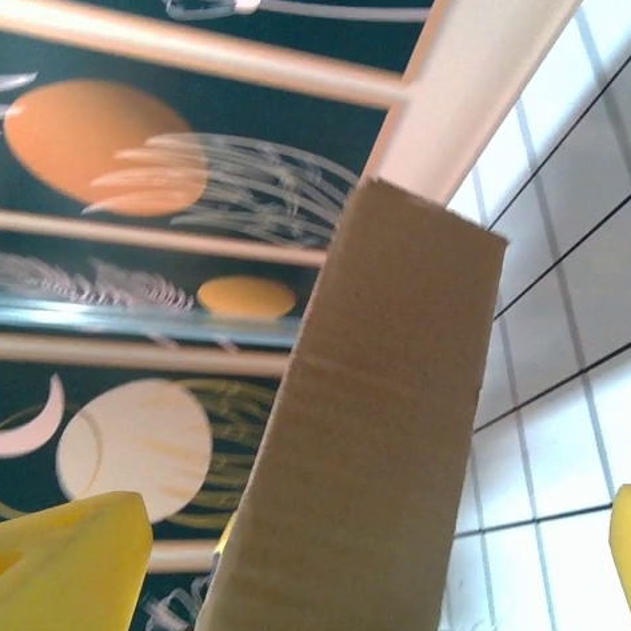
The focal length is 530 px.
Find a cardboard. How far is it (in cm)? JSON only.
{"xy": [342, 539], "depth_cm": 12.3}
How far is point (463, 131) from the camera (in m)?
0.620
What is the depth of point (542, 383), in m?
0.462
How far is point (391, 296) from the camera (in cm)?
14.8
